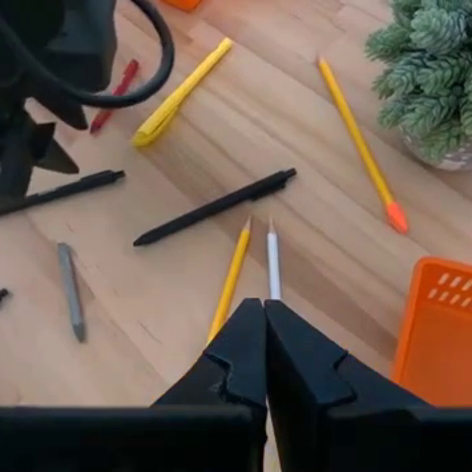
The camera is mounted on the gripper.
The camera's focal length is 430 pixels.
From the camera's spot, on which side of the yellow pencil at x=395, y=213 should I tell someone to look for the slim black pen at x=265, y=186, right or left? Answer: left
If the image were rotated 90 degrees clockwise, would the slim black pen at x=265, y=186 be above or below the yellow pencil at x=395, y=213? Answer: above
